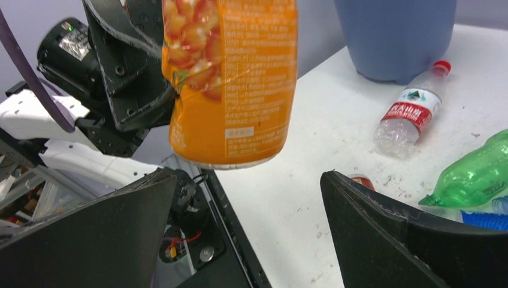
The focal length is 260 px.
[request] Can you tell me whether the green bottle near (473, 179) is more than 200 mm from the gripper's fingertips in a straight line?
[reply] yes
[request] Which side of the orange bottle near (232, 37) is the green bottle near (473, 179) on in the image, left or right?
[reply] right
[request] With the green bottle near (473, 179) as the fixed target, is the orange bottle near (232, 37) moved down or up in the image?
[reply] down
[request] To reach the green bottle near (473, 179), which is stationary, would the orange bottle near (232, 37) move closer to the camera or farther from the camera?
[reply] farther
